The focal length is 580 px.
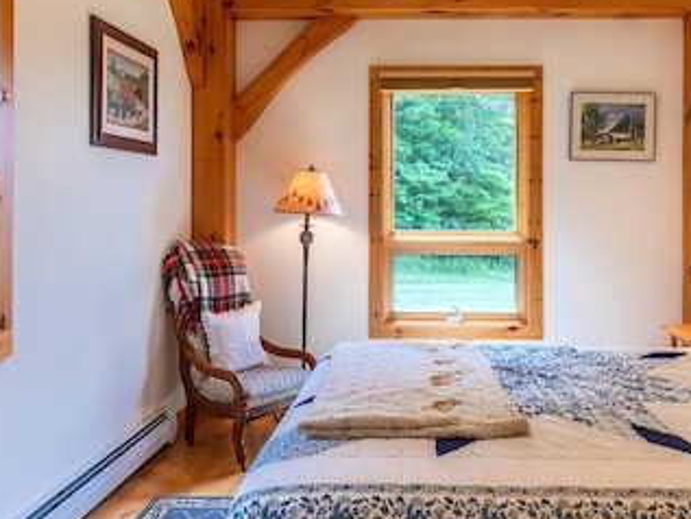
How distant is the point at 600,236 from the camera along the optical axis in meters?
3.62

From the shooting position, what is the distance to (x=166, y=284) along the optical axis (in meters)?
3.24

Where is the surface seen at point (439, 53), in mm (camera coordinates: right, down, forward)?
(622, -1353, 3638)

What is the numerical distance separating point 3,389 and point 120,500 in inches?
35.3

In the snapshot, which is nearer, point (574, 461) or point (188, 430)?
point (574, 461)

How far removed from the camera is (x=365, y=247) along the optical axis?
12.5ft

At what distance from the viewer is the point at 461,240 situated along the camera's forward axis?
3.79 metres

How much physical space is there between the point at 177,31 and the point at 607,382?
287 centimetres

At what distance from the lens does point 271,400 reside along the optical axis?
2.99m

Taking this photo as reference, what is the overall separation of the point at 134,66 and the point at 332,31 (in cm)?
132

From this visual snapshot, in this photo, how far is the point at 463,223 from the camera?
383cm

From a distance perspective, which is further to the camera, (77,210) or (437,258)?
(437,258)

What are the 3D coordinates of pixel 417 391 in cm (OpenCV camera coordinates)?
(25, 42, 193)

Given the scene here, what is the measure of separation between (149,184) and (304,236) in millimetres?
1013

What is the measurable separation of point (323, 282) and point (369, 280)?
0.98 feet

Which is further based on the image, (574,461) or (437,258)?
(437,258)

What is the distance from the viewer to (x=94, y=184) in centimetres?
257

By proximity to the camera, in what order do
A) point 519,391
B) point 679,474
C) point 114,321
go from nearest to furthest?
point 679,474 < point 519,391 < point 114,321

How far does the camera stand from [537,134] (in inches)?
142

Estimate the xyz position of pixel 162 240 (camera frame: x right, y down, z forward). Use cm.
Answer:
(-97, -12, 325)

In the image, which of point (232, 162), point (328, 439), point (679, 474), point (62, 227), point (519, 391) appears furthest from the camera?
point (232, 162)

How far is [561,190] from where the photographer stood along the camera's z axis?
3.63 metres

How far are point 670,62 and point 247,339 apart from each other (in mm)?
3118
